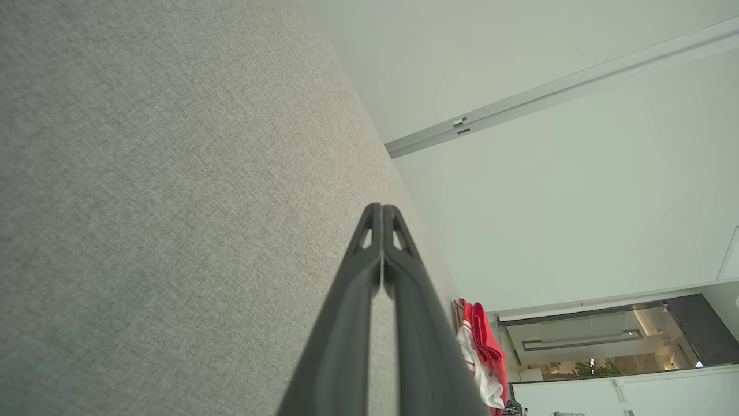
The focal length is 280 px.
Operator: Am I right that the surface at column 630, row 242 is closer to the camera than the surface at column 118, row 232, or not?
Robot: no
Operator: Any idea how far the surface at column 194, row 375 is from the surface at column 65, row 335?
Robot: 56 mm
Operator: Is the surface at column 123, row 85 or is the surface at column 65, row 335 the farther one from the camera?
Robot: the surface at column 123, row 85
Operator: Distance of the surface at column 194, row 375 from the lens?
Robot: 130 mm
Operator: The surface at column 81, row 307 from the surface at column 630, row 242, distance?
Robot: 1261 mm
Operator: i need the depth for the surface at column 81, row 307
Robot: 101 mm
